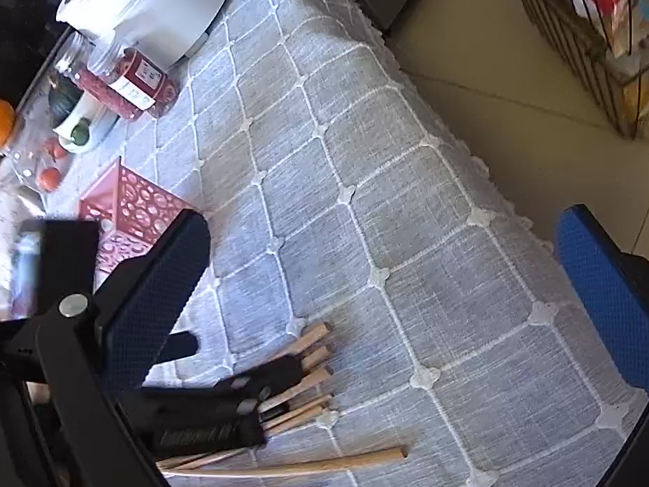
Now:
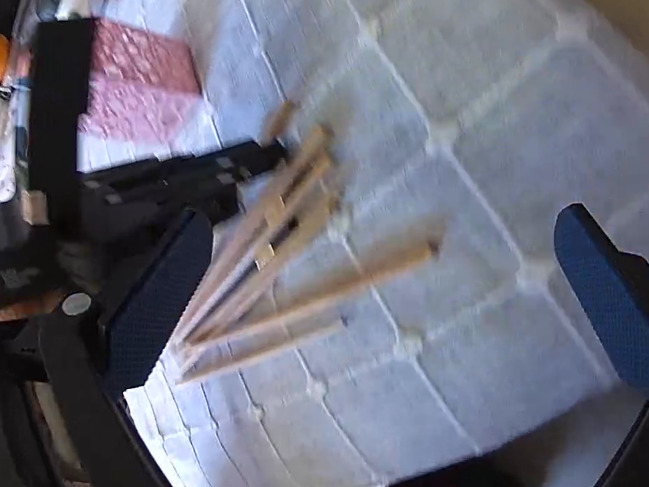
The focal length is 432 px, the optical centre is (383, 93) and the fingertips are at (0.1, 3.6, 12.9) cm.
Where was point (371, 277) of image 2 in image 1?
[348, 462]
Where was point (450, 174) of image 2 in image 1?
[426, 403]
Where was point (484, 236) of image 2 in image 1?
[446, 450]
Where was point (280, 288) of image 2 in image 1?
[262, 452]
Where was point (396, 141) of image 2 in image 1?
[387, 369]
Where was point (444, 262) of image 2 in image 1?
[410, 462]
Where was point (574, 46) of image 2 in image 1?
[541, 328]
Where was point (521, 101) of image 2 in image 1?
[492, 363]
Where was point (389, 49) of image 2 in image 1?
[393, 298]
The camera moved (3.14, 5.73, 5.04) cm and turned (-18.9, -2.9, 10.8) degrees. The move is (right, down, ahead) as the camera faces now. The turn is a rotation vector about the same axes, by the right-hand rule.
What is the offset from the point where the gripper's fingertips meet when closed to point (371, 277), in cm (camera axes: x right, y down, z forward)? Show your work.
In image 1: (348, 462)
Lens distortion: too large to triangulate
Depth by eye ≈ 19.8 cm
Right of the camera ≈ -0.6 cm
Down from the camera ≈ 9.0 cm
Offset = (right, down, depth) - fingertips = (-0.6, 9.0, 19.8) - (0.1, 3.6, 12.9) = (-0.7, 5.4, 6.9) cm
Would closing now pinch that exact spot? no
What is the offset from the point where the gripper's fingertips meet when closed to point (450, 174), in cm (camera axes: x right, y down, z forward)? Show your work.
In image 1: (426, 403)
Lens distortion: too large to triangulate
Depth by eye ≈ 18.6 cm
Right of the camera = (x - centre x) · depth / focal length = (450 - 383) · 18.6 / 432 = 2.9 cm
Down from the camera = (y - centre y) · depth / focal length = (174 - 93) · 18.6 / 432 = 3.5 cm
Offset = (right, down, depth) - fingertips = (2.9, 3.5, 18.6) - (0.1, 3.6, 12.9) = (2.8, -0.1, 5.7) cm
Would closing now pinch that exact spot? no
